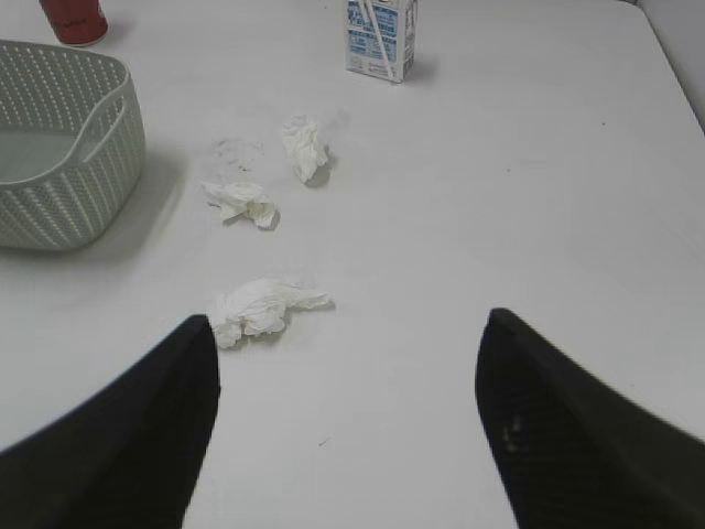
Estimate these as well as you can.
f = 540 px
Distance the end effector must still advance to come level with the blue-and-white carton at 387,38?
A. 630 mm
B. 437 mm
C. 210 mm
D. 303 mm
B.
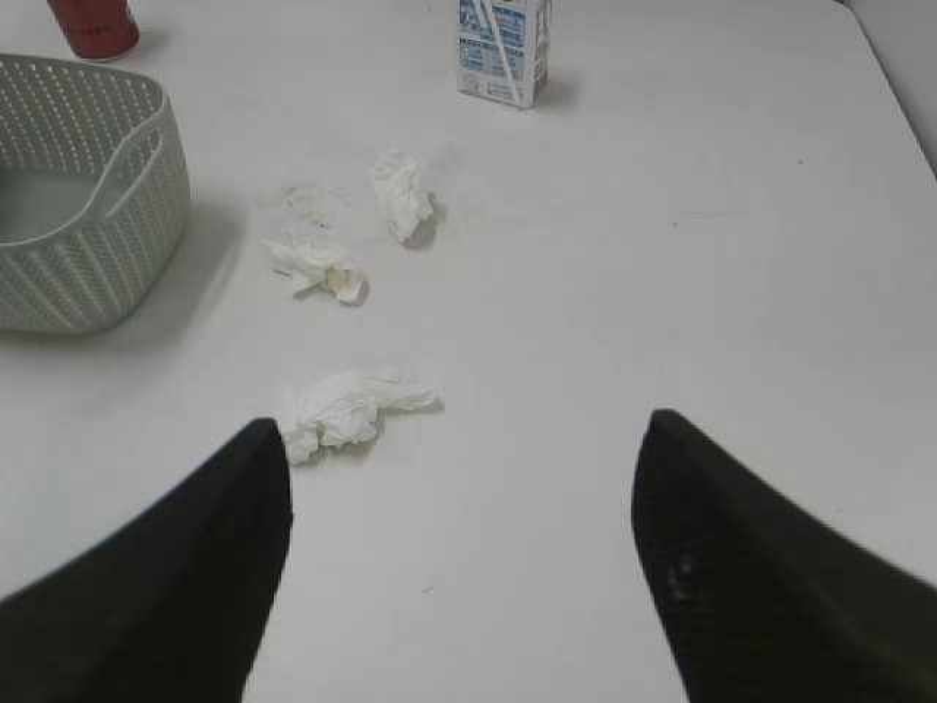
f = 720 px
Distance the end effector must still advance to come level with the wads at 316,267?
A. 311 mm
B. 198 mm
A.
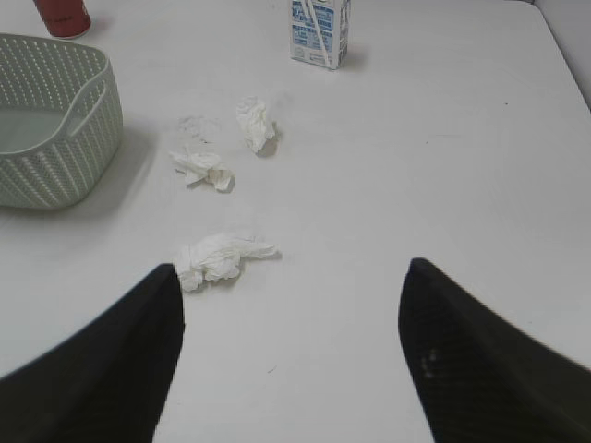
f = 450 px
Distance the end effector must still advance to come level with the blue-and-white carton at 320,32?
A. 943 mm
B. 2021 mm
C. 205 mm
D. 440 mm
D.
